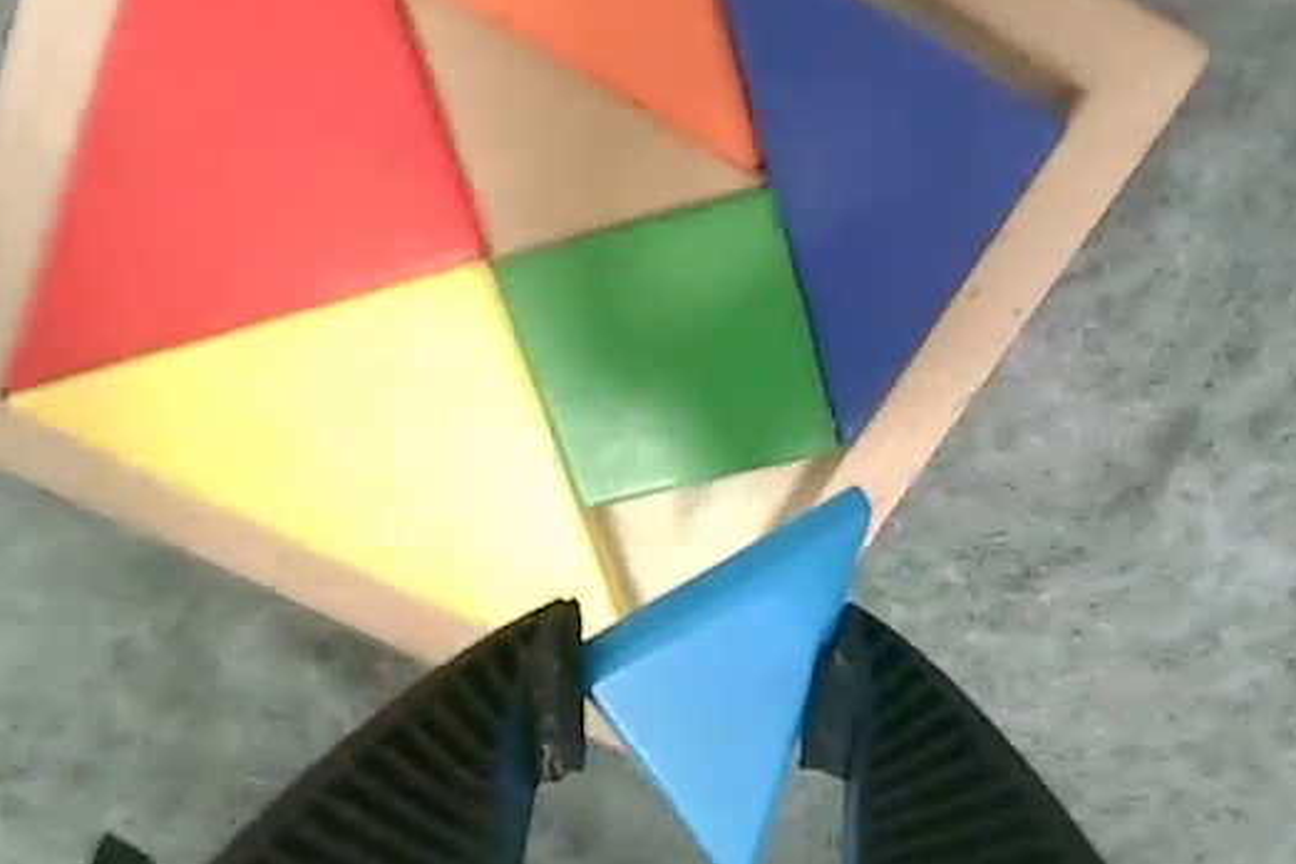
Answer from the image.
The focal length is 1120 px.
The distance from the camera to the green square located at column 664, row 331 is 145 millimetres.
The width of the green square located at column 664, row 331 is 36 millimetres.
The yellow triangle located at column 366, row 428 lies at roughly 152 millimetres from the camera.
